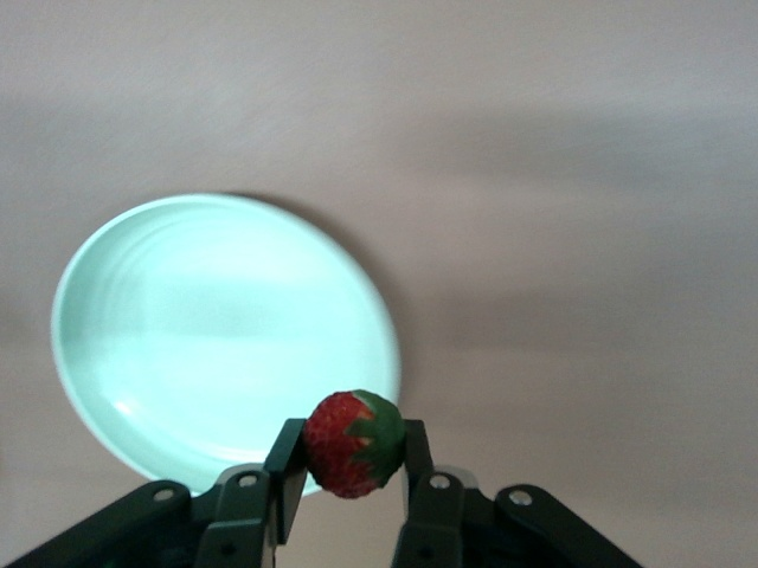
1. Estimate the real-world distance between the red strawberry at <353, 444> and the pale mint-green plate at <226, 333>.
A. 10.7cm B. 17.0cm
B.
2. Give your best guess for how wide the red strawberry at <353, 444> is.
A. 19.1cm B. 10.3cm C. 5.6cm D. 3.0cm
D.
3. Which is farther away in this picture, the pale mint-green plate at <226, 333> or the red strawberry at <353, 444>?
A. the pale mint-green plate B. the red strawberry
A.
